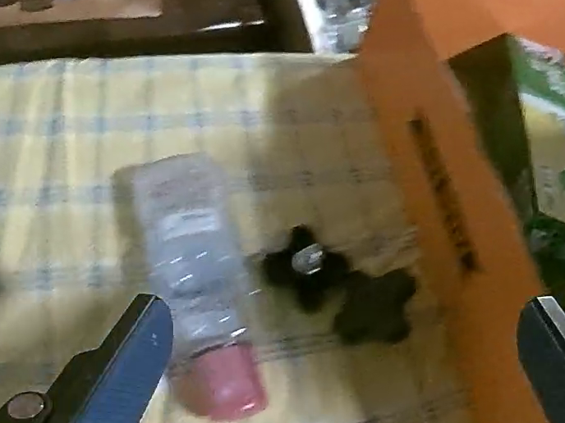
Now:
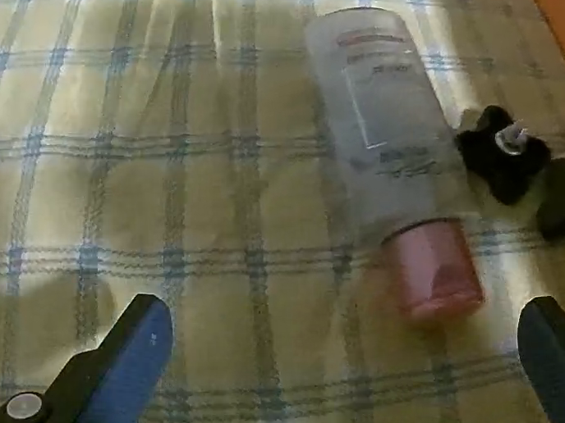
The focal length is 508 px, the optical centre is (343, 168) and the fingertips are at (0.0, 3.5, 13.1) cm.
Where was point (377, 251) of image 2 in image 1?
[189, 364]
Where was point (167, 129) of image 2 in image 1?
[37, 264]
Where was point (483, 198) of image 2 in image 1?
[286, 310]
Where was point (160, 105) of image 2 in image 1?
[30, 242]
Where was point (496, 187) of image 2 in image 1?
[298, 299]
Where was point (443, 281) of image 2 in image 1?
[232, 393]
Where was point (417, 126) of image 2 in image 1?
[214, 266]
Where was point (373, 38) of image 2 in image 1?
[185, 187]
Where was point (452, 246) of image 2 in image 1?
[240, 365]
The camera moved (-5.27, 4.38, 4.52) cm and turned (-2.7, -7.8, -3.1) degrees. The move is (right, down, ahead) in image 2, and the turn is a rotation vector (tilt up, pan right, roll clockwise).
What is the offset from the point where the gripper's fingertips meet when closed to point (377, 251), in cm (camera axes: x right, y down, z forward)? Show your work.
In image 1: (189, 364)
Lens distortion: too large to triangulate
Depth ≈ 17.4 cm
Right of the camera = (x - centre x) · depth / focal length = (377 - 343) · 17.4 / 508 = 1.2 cm
Down from the camera = (y - centre y) · depth / focal length = (251 - 168) · 17.4 / 508 = 2.8 cm
From the fingertips = (right, down, depth) - fingertips = (1.2, 2.8, 17.4) - (0.0, 3.5, 13.1) = (1.2, -0.7, 4.3) cm
Would the fingertips close on that exact spot? no
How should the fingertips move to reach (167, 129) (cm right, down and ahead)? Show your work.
In image 1: (37, 264)
Lens distortion: too large to triangulate
Depth ≈ 18.4 cm
Right of the camera ≈ -6.6 cm
Down from the camera ≈ -1.5 cm
From the fingertips = (right, down, depth) - fingertips = (-6.6, -1.5, 18.4) - (0.0, 3.5, 13.1) = (-6.6, -5.0, 5.3) cm
Would the fingertips close on that exact spot? no
